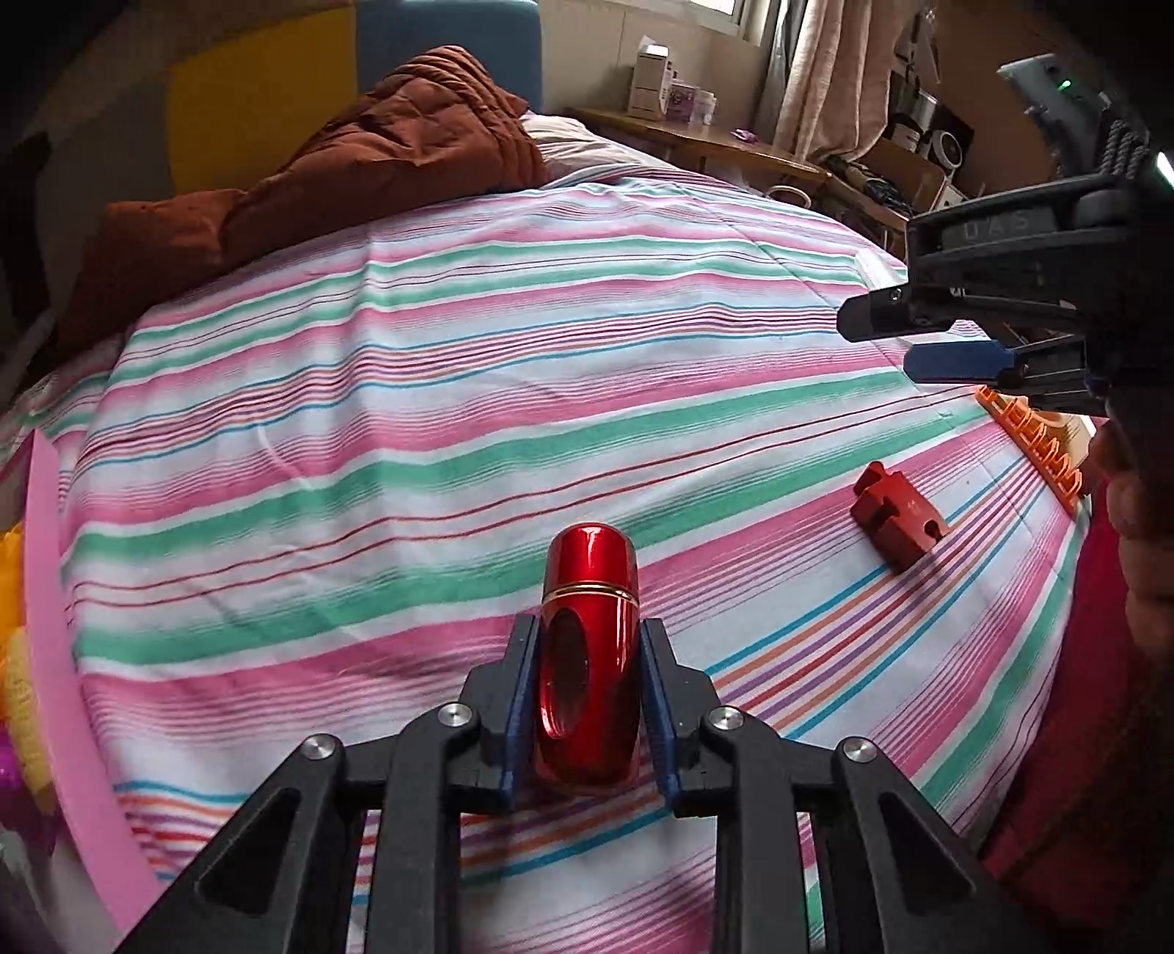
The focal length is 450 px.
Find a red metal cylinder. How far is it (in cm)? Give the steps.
Pixel: (588, 667)
Opposite edges: (538, 655), (637, 658)
Size in pixels = sqrt((637 - 538)**2 + (658 - 655)**2) = 99 px
True size ~ 2.3 cm
Distance from the camera = focal length * true size / size in pixels = 450 * 2.3 / 99 = 10.5 cm
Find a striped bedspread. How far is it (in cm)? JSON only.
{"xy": [323, 472], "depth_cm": 14.4}
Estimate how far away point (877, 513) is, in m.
0.150
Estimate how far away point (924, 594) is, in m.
0.140
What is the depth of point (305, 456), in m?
0.145
